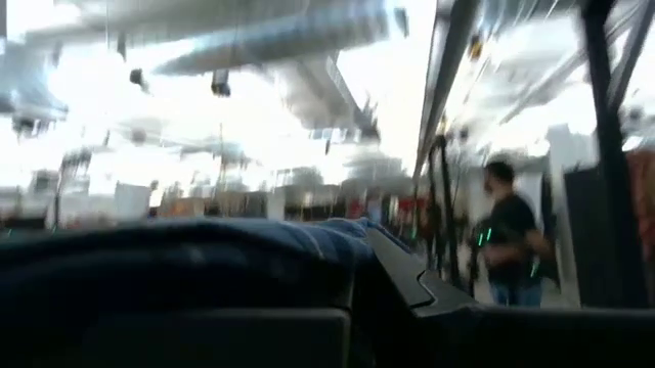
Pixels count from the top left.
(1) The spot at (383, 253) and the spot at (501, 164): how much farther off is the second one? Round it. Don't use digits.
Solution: Two hundred twenty centimetres
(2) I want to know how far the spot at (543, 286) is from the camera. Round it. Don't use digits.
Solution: Two hundred four centimetres
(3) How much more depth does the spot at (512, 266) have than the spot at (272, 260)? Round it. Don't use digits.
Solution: Two hundred two centimetres
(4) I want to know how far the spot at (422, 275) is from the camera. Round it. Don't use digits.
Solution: Seven centimetres
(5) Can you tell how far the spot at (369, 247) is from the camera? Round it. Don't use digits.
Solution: Nine centimetres
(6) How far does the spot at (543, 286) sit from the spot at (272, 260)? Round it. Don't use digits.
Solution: Two hundred forty-six centimetres
